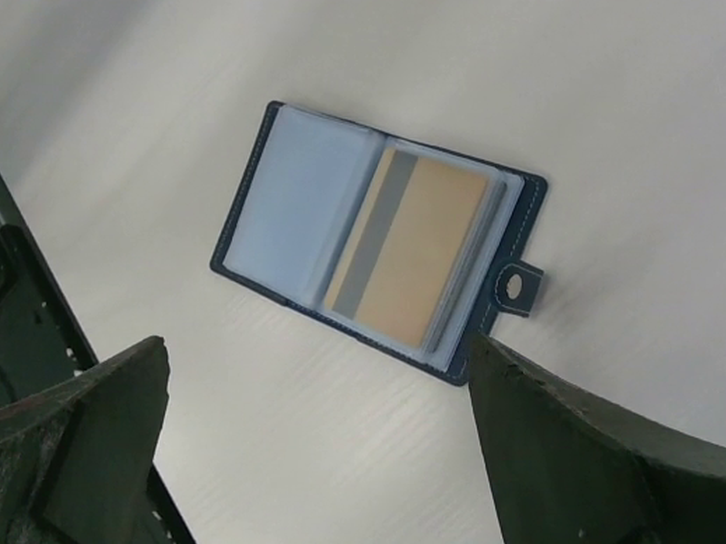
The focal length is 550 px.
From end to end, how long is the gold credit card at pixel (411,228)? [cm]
About 8.6 centimetres
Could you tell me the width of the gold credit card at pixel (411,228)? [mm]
About 56 millimetres
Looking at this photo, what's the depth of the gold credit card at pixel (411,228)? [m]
About 0.263 metres
